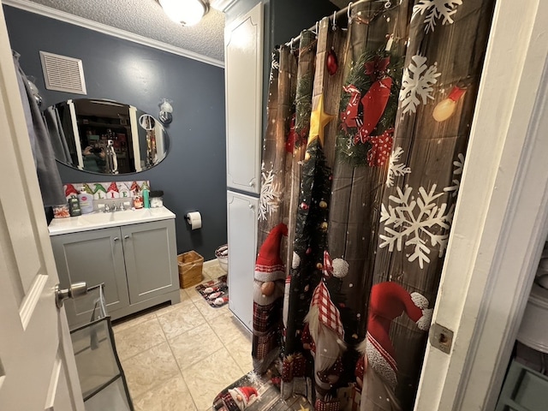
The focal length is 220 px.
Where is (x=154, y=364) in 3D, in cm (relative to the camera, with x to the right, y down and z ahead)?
(-83, 110, 153)

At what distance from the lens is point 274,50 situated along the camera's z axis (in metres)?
1.23

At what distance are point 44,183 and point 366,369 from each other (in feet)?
7.15

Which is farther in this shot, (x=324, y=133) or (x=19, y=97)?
(x=324, y=133)

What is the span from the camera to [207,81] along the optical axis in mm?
2434

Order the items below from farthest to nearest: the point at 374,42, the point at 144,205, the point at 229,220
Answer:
the point at 144,205, the point at 229,220, the point at 374,42

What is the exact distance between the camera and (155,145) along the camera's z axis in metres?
2.24

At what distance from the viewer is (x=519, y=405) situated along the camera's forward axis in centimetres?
47

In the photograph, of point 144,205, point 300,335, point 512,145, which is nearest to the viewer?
point 512,145

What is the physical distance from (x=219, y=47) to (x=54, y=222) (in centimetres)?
209

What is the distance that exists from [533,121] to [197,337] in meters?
2.11

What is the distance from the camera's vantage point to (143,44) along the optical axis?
2.04 meters

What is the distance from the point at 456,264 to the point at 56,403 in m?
0.98

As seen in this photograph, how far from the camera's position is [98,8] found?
63.4 inches

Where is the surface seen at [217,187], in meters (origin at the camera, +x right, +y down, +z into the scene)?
(-0.70, -0.23, 2.76)

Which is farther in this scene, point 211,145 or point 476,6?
point 211,145

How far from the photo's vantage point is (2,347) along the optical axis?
338 mm

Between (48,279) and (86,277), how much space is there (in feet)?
4.39

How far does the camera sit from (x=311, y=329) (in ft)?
3.78

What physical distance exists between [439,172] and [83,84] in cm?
258

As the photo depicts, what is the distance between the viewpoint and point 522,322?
49 cm

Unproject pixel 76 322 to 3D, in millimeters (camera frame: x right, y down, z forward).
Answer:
(-1330, 788, 1495)

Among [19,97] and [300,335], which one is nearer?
[19,97]
